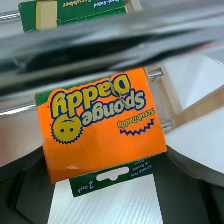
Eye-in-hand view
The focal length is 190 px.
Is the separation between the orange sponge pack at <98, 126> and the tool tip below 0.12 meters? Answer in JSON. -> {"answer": true}
